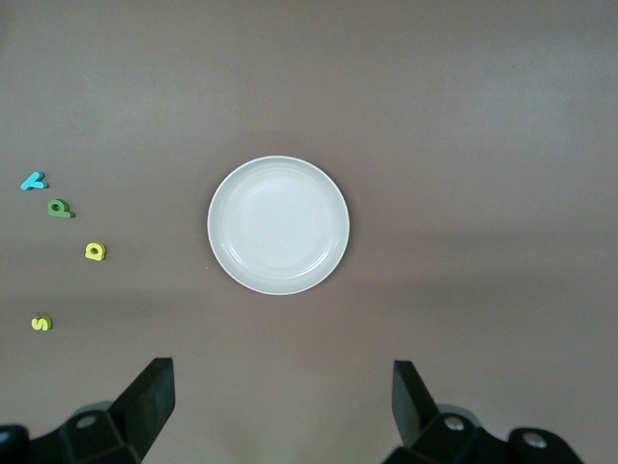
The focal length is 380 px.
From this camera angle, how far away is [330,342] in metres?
0.584

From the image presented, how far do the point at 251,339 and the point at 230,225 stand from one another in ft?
0.606

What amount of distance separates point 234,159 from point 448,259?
0.346 metres

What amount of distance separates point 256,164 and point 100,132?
0.225m

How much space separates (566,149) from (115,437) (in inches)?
24.36

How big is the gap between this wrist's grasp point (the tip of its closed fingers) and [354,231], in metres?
0.397

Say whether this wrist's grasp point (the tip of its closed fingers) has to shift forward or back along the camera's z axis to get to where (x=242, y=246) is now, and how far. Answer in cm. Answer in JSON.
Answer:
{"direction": "forward", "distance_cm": 38.2}

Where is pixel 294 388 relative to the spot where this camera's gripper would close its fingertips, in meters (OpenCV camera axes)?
(-0.016, 0.190, 0.437)

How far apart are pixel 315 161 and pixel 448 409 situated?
1.490 ft

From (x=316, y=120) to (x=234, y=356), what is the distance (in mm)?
381

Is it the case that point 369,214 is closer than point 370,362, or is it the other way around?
point 369,214

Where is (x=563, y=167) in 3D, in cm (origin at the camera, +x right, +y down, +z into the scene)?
(36.1, -9.4, 53.0)

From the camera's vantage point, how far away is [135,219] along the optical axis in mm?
546

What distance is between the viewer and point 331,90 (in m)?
0.509

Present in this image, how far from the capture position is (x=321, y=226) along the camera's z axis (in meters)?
0.541

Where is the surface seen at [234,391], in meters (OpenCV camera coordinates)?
(-0.125, 0.257, 0.603)

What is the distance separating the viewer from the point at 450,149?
0.525m

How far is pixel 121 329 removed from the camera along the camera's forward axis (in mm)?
582

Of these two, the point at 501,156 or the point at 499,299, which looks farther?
the point at 499,299

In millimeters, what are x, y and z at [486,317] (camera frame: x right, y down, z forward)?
(271, 130, 575)

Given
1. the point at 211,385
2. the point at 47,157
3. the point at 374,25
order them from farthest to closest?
1. the point at 211,385
2. the point at 47,157
3. the point at 374,25

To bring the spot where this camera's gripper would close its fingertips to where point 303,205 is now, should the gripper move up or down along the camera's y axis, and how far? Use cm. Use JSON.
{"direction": "up", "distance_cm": 10.0}

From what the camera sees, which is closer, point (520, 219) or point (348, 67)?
point (348, 67)

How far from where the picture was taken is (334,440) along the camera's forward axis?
621 millimetres

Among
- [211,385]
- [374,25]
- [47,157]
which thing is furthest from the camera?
[211,385]

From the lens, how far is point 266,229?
54.3 cm

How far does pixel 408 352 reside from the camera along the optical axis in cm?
58.7
